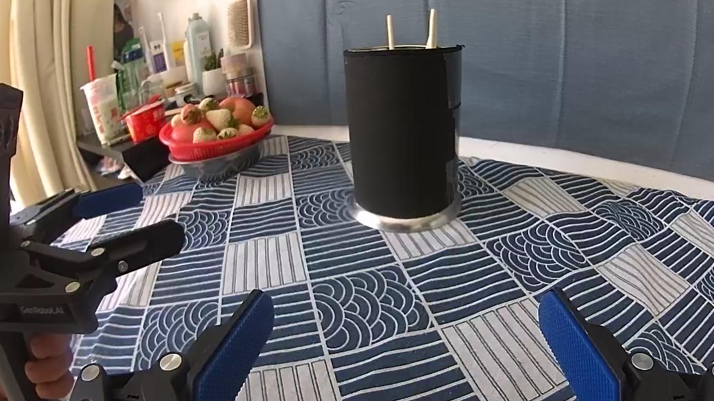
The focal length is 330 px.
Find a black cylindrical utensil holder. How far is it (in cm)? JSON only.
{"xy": [401, 93], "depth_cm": 24.7}
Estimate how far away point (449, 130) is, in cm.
27.9
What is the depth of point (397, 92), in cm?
24.8
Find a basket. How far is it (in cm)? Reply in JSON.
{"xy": [180, 151], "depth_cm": 36.1}
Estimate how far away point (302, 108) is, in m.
0.62
